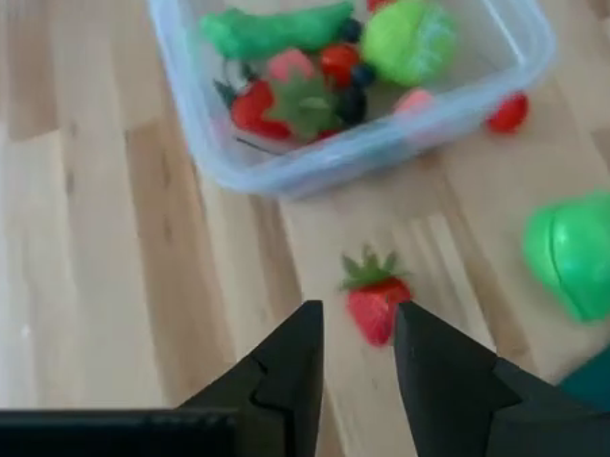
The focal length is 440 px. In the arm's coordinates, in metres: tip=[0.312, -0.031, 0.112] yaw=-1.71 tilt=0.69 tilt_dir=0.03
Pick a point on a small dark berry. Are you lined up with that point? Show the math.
Small dark berry: pixel (364, 75)
Going straight down, the gripper lands at: (381, 361)
Error right in the image ≈ -0.002 m
Error up in the image ≈ 0.151 m
Image right, in the arm's axes = (cos(yaw), sin(yaw)) = (cos(-1.71), sin(-1.71)) = (-0.139, -0.990)
Image up, in the arm's axes = (-sin(yaw), cos(yaw)) = (0.990, -0.139)
Move = error right · image right + error up · image up = -0.002 · (-0.139, -0.990) + 0.151 · (0.990, -0.139) = (0.150, -0.019) m
New position = tip + move = (0.312, -0.031) + (0.150, -0.019) = (0.462, -0.050) m
Distance to move = √(0.150² + (-0.019)²) = 0.151 m
Lined up (within 0.02 m)? 0.151 ≥ 0.02, so no
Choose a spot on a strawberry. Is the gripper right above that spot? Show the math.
Strawberry: pixel (375, 288)
Going straight down, the gripper lands at: (381, 361)
Error right in the image ≈ -0.001 m
Error up in the image ≈ 0.033 m
Image right, in the arm's axes = (cos(yaw), sin(yaw)) = (cos(-1.71), sin(-1.71)) = (-0.139, -0.990)
Image up, in the arm's axes = (-sin(yaw), cos(yaw)) = (0.990, -0.139)
Move = error right · image right + error up · image up = -0.001 · (-0.139, -0.990) + 0.033 · (0.990, -0.139) = (0.033, -0.004) m
New position = tip + move = (0.312, -0.031) + (0.033, -0.004) = (0.345, -0.035) m
Distance to move = √(0.033² + (-0.004)²) = 0.033 m
Lined up (within 0.02 m)? 0.033 ≥ 0.02, so no
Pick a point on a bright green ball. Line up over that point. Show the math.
Bright green ball: pixel (409, 38)
Going straight down, the gripper lands at: (381, 361)
Error right in the image ≈ 0.023 m
Error up in the image ≈ 0.162 m
Image right, in the arm's axes = (cos(yaw), sin(yaw)) = (cos(-1.71), sin(-1.71)) = (-0.139, -0.990)
Image up, in the arm's axes = (-sin(yaw), cos(yaw)) = (0.990, -0.139)
Move = error right · image right + error up · image up = 0.023 · (-0.139, -0.990) + 0.162 · (0.990, -0.139) = (0.157, -0.045) m
New position = tip + move = (0.312, -0.031) + (0.157, -0.045) = (0.469, -0.076) m
Distance to move = √(0.157² + (-0.045)²) = 0.163 m
Lined up before the move (within 0.02 m)? 0.163 ≥ 0.02, so no
